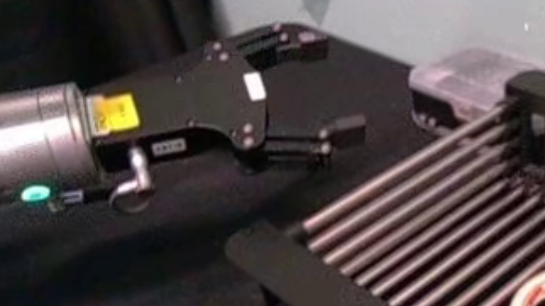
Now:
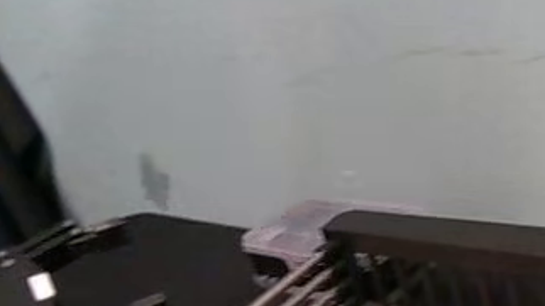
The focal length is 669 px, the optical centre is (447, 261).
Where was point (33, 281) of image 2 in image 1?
[247, 80]
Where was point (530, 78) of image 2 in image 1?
out of view
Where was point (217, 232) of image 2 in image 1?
[371, 59]
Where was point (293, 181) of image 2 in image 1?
[464, 24]
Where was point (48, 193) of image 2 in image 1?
out of view
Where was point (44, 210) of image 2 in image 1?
out of view
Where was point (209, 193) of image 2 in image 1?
[369, 17]
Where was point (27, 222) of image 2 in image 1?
[182, 10]
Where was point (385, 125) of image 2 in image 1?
out of view
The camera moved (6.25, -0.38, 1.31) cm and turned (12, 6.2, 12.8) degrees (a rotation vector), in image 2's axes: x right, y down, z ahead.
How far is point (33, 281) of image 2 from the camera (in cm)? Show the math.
Same point in image 1: (247, 80)
Lens distortion: small
Without the rotation = (247, 80) rotated by (-12, -6.2, -12.8) degrees = (152, 276)
Shift in x = 152 - 33 = 119 px
Pixels from centre = 152 - 447 = -295 px
Depth = (focal length * move right - pixels from centre * move ahead) / shift = (669 * 6.25 - (-295) * 1.31) / 119 = (4181.25 - (-386.45)) / 119 = 4567.7 / 119 = 38.4 cm
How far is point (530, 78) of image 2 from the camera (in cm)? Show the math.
Same point in image 1: out of view, so can't triangulate
Estimated depth: about 45.1 cm
